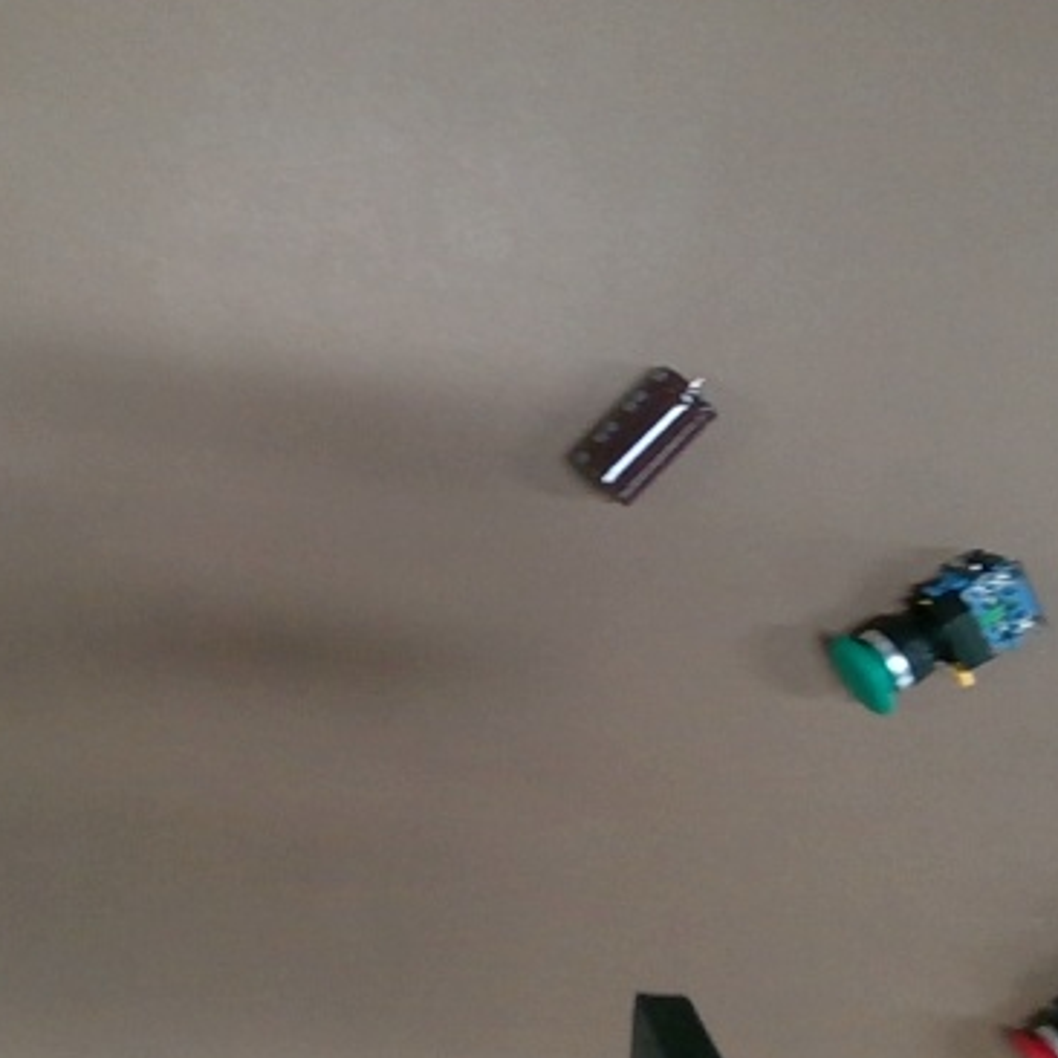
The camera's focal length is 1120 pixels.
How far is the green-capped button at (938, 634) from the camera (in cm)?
44.7
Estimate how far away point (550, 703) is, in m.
0.494
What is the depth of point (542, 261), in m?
0.443
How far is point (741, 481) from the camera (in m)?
0.468
